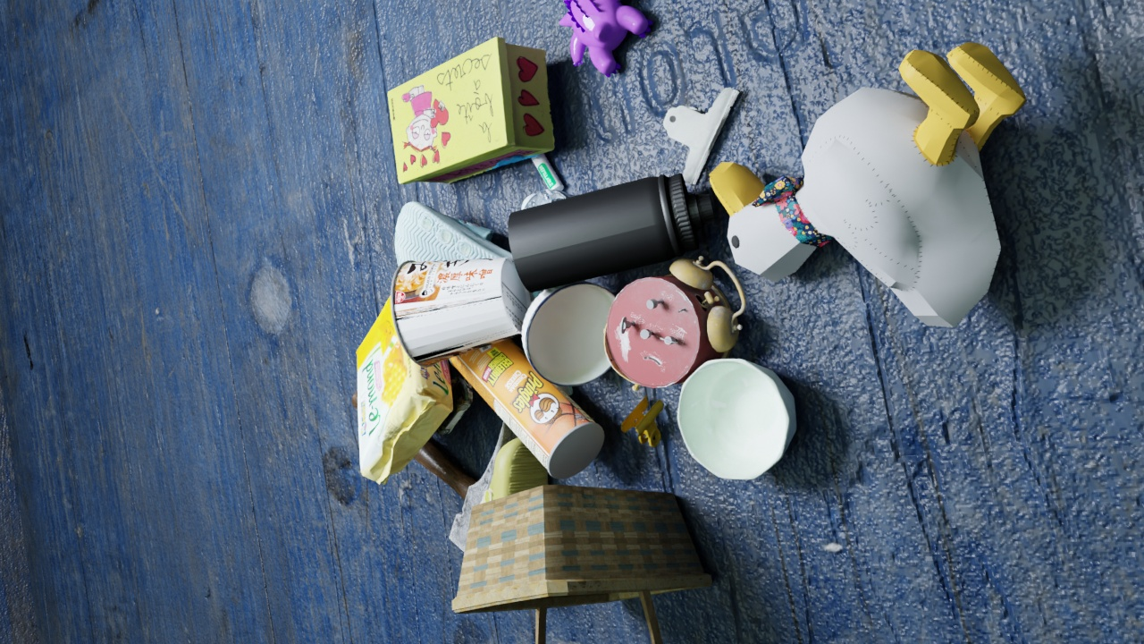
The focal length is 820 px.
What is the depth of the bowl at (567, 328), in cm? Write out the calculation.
Edge pixels: (567, 285), (567, 386)
Real span across the line of sight: about 11.1 cm
Apparent span = 386 - 285 = 101 px
Depth = focal length * real span / apparent span = 820 * 11.1 / 101 = 90.1 cm
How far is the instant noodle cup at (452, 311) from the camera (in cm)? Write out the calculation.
Edge pixels: (391, 302), (530, 302)
Real span across the line of sight: about 15.6 cm
Apparent span = 530 - 391 = 139 px
Depth = focal length * real span / apparent span = 820 * 15.6 / 139 = 92.0 cm
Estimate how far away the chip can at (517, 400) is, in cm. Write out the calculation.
Edge pixels: (475, 347), (583, 470)
Real span across the line of sight: about 18.8 cm
Apparent span = sqrt((583 - 475)^2 + (470 - 347)^2) = 164 px
Depth = focal length * real span / apparent span = 820 * 18.8 / 164 = 94.0 cm
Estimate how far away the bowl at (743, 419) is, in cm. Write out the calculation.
Edge pixels: (736, 358), (736, 480)
Real span across the line of sight: about 11.8 cm
Apparent span = 480 - 358 = 122 px
Depth = focal length * real span / apparent span = 820 * 11.8 / 122 = 79.3 cm
